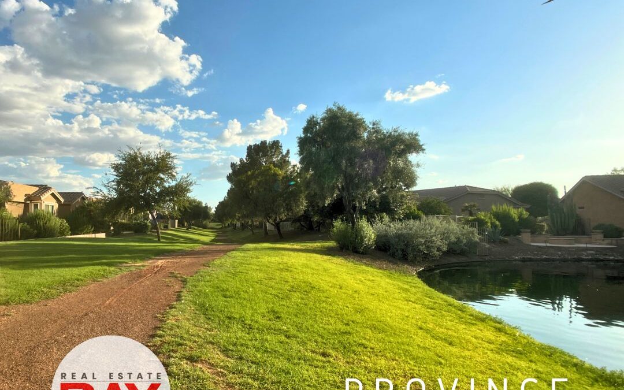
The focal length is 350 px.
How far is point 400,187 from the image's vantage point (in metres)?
32.0

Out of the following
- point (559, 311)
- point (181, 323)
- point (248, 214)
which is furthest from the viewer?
point (248, 214)

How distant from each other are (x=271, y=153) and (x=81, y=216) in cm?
2882

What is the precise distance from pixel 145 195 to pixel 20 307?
20.0 metres

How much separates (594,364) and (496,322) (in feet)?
8.00

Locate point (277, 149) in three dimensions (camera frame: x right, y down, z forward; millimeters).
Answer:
(-5468, -7169, 55969)

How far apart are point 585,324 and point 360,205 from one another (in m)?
20.1

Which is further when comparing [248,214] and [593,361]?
[248,214]

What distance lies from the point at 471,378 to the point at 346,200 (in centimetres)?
2310

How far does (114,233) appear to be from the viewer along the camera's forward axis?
39.3m

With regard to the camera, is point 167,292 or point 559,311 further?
point 559,311

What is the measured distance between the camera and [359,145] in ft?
88.9

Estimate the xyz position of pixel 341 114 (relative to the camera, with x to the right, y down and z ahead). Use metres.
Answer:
(2.30, -6.22, 27.23)

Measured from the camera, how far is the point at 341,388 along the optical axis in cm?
451

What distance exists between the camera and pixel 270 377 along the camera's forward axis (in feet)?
14.7

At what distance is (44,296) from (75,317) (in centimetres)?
209

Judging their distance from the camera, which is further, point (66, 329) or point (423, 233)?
point (423, 233)

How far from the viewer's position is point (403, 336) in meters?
6.96

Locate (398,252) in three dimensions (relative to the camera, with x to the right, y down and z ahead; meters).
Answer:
(5.32, 3.52, 21.67)

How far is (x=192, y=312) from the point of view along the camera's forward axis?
6707mm

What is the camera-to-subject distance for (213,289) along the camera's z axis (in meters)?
8.62

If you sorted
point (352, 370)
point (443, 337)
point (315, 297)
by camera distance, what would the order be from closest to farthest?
1. point (352, 370)
2. point (443, 337)
3. point (315, 297)

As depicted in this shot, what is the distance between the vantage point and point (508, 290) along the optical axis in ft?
50.3
